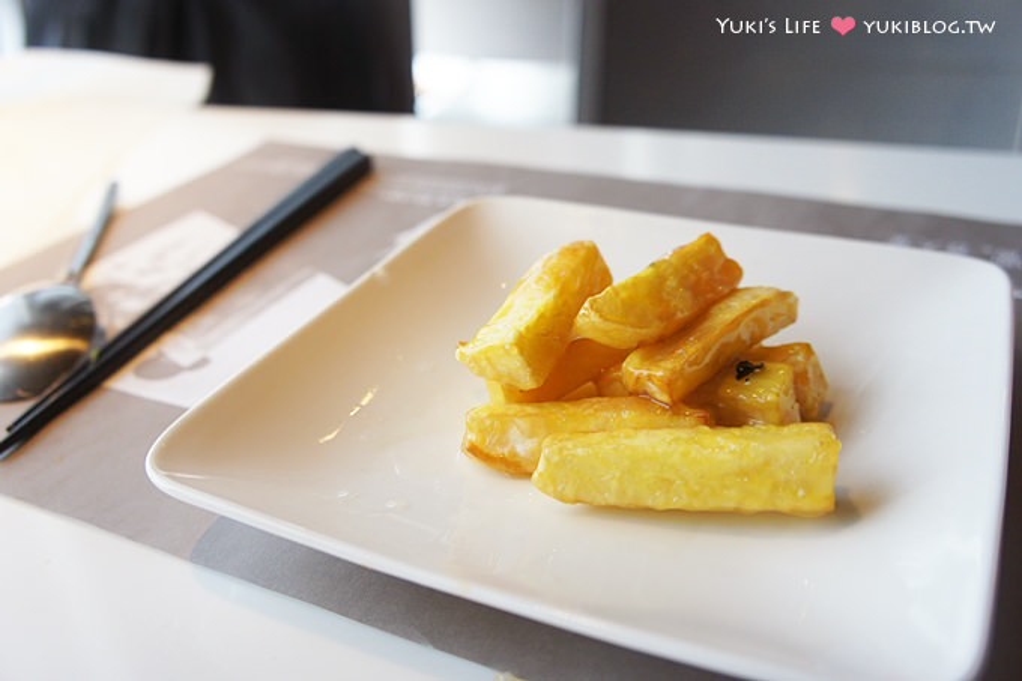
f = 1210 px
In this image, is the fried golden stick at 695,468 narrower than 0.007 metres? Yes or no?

No

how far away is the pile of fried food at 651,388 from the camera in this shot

0.295 metres

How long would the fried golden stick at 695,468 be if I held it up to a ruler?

0.068 metres

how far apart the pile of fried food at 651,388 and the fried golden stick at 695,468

0.029 metres

